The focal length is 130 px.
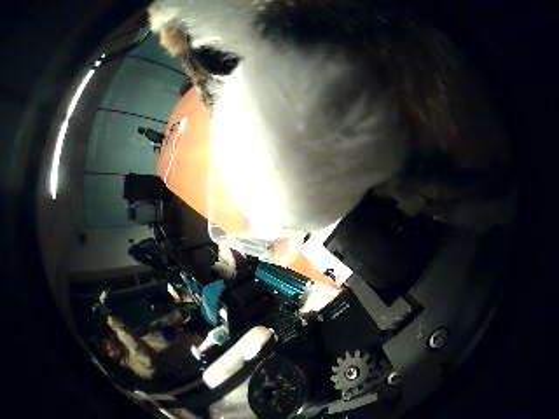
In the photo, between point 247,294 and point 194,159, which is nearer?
point 247,294

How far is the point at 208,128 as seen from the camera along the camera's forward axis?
747 millimetres

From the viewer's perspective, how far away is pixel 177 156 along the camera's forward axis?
41.20 inches

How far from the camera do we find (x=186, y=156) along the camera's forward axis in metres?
0.92

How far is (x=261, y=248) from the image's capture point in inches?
12.98

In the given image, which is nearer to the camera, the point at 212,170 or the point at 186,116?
the point at 212,170

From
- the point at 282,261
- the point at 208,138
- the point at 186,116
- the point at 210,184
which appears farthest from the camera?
the point at 186,116

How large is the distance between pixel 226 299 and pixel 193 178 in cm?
78.9

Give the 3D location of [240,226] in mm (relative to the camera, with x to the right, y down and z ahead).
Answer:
(-145, 76, 484)

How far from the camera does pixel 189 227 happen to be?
2510 mm

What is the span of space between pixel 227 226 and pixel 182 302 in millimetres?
877

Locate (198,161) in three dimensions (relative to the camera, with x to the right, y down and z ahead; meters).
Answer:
(-0.547, -0.304, 0.785)

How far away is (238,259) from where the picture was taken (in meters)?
1.20

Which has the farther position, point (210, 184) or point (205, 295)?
point (205, 295)

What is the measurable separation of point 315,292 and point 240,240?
0.33m

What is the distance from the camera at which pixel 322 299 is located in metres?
0.39

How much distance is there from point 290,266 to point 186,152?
1.17 m

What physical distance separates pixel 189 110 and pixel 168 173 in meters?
0.73

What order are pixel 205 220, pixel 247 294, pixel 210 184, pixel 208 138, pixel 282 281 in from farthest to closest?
pixel 205 220
pixel 208 138
pixel 247 294
pixel 282 281
pixel 210 184

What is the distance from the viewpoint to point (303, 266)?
416 millimetres

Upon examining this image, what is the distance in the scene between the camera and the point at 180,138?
1.05m

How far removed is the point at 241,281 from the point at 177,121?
2.12 meters

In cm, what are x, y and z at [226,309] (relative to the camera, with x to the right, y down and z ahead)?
(-25.0, 49.7, 49.7)
